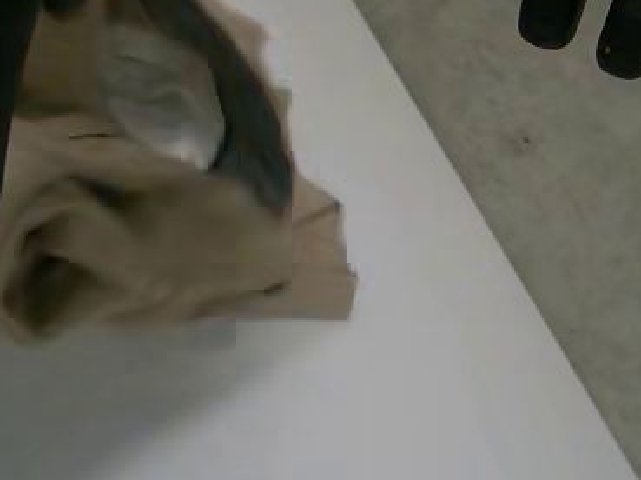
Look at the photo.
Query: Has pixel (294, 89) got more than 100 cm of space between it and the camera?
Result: No.
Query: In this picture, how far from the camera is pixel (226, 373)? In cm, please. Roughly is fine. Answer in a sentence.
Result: Pixel (226, 373) appears at a camera distance of 33 cm.
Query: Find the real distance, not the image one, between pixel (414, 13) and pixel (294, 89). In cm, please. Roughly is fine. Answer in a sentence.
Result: The distance from pixel (414, 13) to pixel (294, 89) is 24 cm.
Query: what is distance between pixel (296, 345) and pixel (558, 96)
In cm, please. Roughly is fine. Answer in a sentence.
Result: The straight-line distance between pixel (296, 345) and pixel (558, 96) is 41 cm.
